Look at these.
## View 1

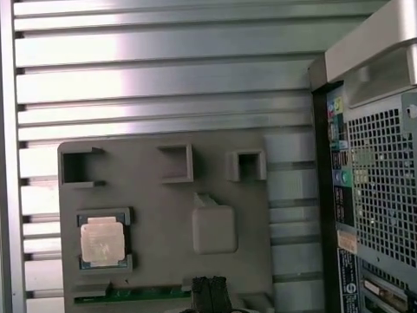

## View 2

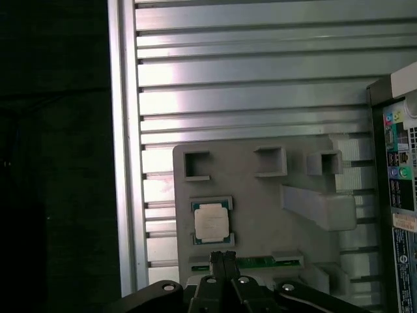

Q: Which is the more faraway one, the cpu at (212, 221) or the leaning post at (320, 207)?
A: The cpu.
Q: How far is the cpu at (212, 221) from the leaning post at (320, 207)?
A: 0.150 m.
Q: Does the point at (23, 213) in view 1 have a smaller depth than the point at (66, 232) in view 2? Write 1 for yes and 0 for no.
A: 1
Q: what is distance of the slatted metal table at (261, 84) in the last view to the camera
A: 0.358 m.
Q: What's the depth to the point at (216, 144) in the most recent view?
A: 0.350 m.
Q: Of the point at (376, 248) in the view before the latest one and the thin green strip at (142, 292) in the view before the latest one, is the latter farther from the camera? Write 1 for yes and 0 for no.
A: 1
